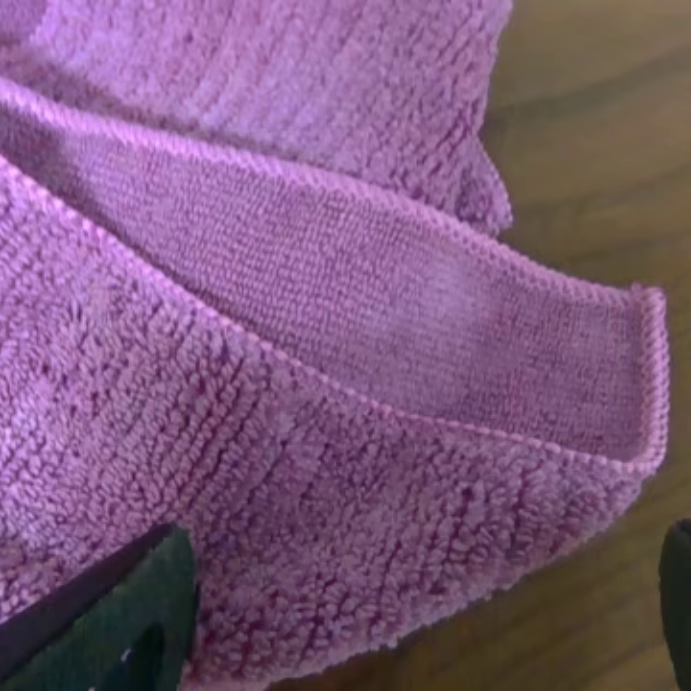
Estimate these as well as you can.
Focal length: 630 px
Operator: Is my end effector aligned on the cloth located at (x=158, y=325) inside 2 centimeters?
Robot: no
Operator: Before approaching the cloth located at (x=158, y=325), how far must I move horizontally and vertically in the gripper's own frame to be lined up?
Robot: left 4.5 centimeters, then up 2.9 centimeters
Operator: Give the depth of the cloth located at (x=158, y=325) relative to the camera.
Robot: around 10.8 centimeters
